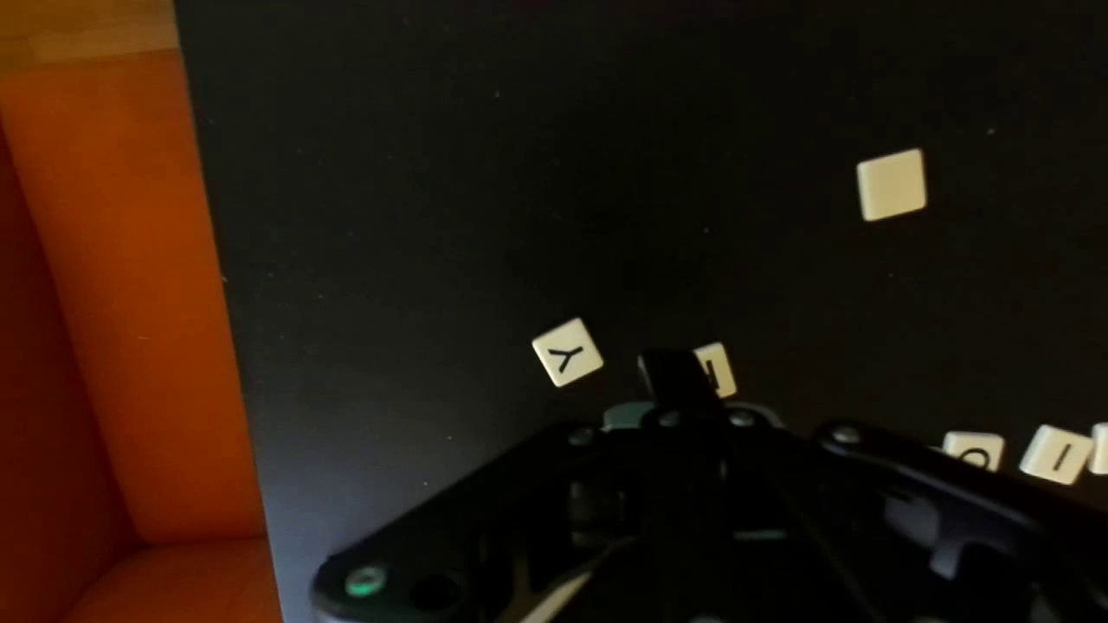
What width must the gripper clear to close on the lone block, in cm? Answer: 2.1
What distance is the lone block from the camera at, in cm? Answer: 20.4
